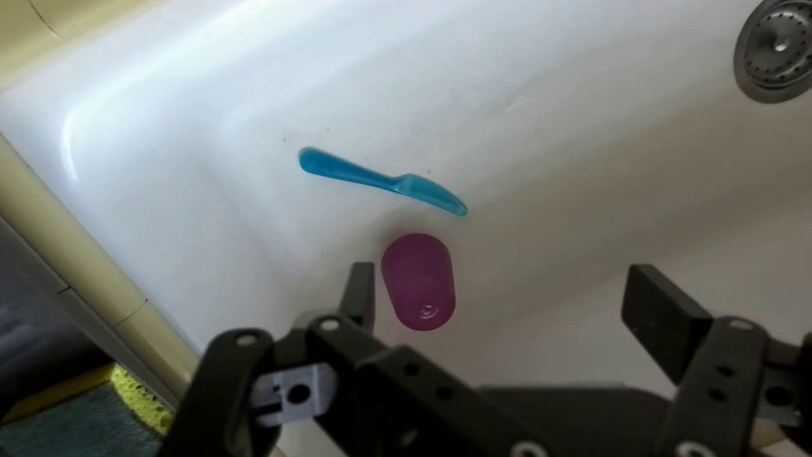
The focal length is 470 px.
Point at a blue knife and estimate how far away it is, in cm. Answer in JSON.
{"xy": [380, 181], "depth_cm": 46.5}
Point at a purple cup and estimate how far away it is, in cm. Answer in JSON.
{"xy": [419, 283], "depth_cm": 43.8}
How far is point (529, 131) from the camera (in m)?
0.464
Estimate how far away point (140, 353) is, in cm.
30.9
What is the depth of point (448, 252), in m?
0.510
